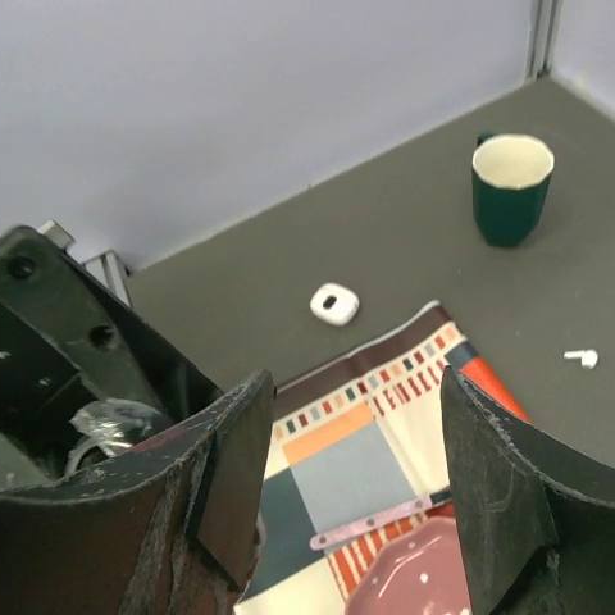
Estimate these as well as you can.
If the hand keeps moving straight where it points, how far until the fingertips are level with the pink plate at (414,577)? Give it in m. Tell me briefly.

Roughly 0.018 meters.

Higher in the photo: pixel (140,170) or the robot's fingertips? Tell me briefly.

Pixel (140,170) is higher in the photo.

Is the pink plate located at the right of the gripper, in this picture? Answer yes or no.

Yes

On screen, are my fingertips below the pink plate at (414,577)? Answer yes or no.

No.

